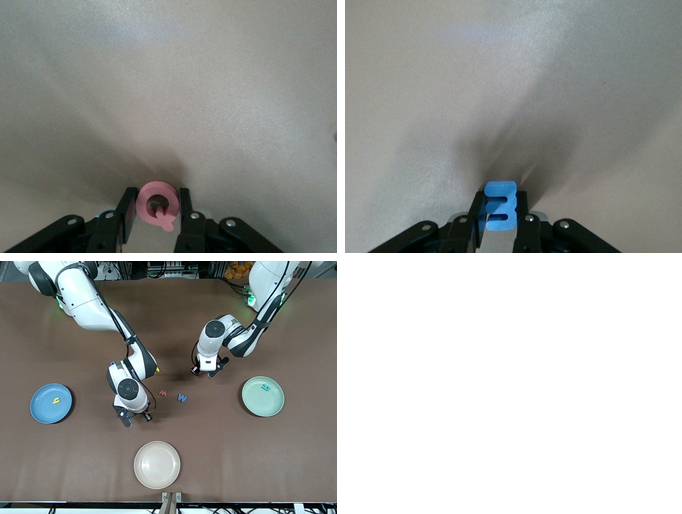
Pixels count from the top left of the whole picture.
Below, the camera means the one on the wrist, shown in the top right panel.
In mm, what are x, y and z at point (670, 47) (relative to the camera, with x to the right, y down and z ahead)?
(110, -57, 143)

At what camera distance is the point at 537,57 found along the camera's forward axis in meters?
0.14

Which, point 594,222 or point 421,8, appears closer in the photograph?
point 421,8

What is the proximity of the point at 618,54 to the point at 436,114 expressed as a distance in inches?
5.45

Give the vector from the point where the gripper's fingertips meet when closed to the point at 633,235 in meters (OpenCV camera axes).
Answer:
(0.108, 0.029, 0.001)

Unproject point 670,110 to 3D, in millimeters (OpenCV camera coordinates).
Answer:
(116, -12, 150)

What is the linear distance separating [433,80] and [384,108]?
0.04m

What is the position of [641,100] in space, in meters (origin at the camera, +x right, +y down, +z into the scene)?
(0.093, -0.020, 0.149)

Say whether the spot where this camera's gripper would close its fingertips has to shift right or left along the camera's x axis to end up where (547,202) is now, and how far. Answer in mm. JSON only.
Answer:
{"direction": "right", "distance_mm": 37}

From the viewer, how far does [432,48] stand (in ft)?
0.47

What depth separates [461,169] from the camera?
0.513 feet

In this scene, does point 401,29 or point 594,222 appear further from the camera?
point 594,222

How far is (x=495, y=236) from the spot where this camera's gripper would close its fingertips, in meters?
0.03

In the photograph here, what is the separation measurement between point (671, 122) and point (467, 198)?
0.17 metres

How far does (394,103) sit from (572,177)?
5.71 inches

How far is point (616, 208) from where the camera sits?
161 mm

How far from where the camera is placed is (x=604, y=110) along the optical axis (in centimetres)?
15.0

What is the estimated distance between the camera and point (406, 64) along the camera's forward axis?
0.474 feet

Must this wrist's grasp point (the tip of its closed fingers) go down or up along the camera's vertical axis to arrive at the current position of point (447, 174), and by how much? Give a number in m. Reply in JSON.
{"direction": "up", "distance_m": 0.023}

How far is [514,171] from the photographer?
0.514 feet

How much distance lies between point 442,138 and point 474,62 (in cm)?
6.1

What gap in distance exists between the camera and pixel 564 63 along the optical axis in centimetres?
14.5

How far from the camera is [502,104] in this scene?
0.15 m

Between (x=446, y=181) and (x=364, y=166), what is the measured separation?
0.06 meters
